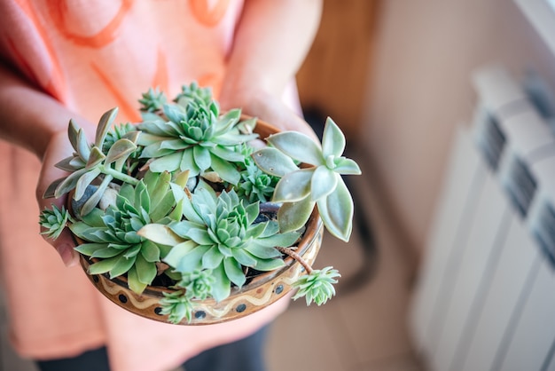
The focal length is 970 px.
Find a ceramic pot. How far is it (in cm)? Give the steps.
Position in the image: (238, 296)
Edge pixels: (119, 305), (317, 252)
Span in pixels = √((317 - 119)² + (305 - 252)²) = 205 px
True span ≈ 16.1 cm
Depth = focal length · true span / span in pixels = 970 · 16.1 / 205 = 76.2 cm
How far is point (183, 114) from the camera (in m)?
0.826
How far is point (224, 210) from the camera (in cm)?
74.3
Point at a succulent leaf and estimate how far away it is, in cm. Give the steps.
Position in the image: (338, 211)
Edge pixels: (339, 179), (340, 239)
Span in pixels = √((340 - 339)² + (239 - 179)²) = 60 px
True span ≈ 4.4 cm
Depth = focal length · true span / span in pixels = 970 · 4.4 / 60 = 71.1 cm
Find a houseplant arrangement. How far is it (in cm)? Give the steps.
Position in the image: (202, 208)
Edge pixels: (45, 197), (351, 216)
Span in pixels = √((351 - 45)² + (216 - 197)²) = 307 px
True span ≈ 23.8 cm
Depth = focal length · true span / span in pixels = 970 · 23.8 / 307 = 75.2 cm
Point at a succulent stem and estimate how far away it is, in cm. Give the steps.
Position in the image: (295, 257)
Edge pixels: (276, 246), (313, 270)
Span in pixels = √((313 - 276)² + (270 - 246)²) = 44 px
True span ≈ 3.4 cm
Depth = focal length · true span / span in pixels = 970 · 3.4 / 44 = 75.0 cm
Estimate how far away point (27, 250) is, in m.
1.132
